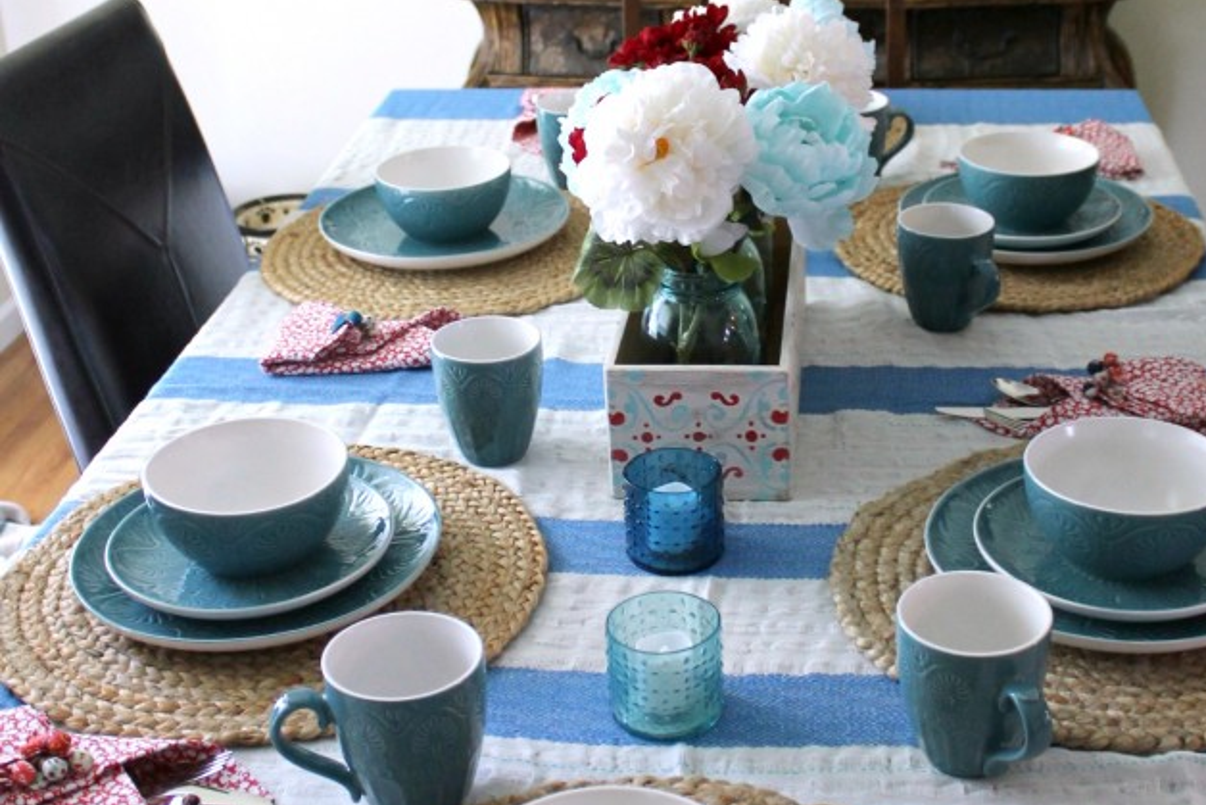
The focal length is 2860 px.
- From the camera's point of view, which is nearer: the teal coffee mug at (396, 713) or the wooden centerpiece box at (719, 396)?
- The teal coffee mug
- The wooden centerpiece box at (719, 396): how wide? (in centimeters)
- 16.4cm
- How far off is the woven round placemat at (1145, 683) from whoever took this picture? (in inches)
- 68.4in
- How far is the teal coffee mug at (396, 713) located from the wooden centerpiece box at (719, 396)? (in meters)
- 0.461m
